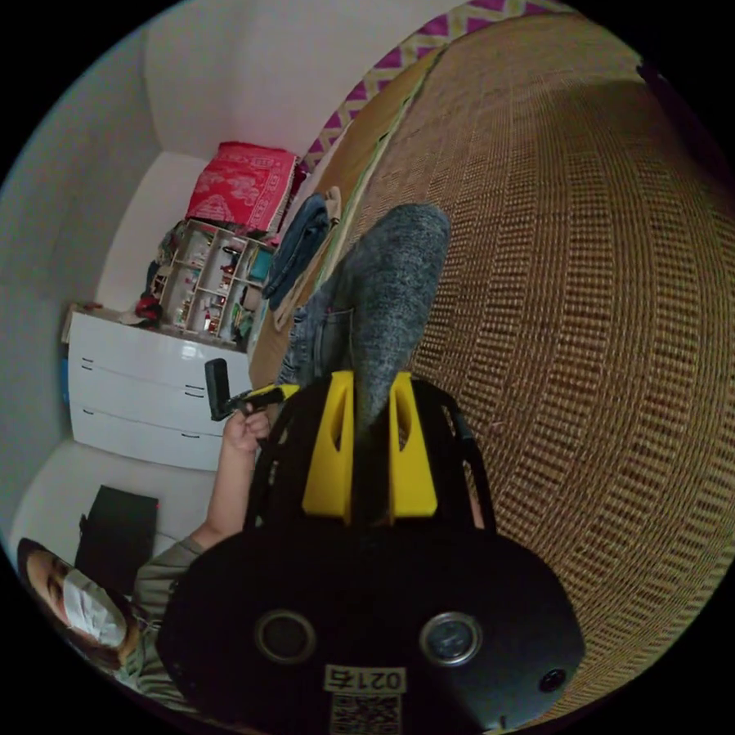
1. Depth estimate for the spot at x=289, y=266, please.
About 66.5cm
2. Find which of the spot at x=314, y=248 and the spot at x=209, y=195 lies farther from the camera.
The spot at x=209, y=195
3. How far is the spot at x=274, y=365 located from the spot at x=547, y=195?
About 93.1cm
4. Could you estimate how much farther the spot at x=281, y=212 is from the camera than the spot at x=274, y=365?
About 145.7cm
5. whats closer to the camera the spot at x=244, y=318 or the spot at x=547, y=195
The spot at x=547, y=195
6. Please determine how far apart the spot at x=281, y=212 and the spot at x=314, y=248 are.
About 247.0cm
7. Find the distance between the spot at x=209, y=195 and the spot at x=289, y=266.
About 282.1cm
